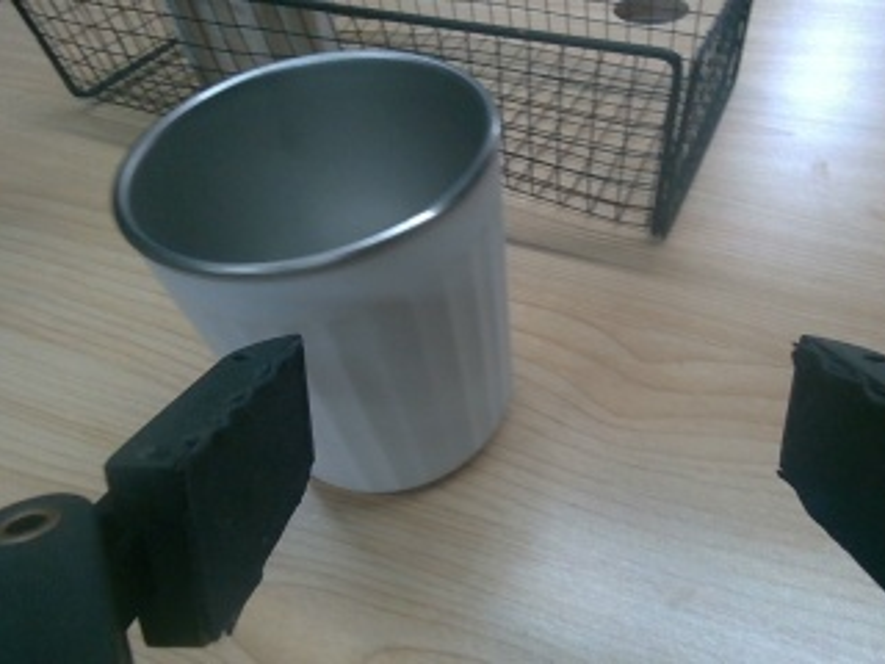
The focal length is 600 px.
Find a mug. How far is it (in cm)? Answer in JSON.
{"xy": [352, 319], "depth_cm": 12.2}
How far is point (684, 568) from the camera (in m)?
0.168
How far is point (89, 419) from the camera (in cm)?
21.7
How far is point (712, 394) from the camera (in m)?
0.204
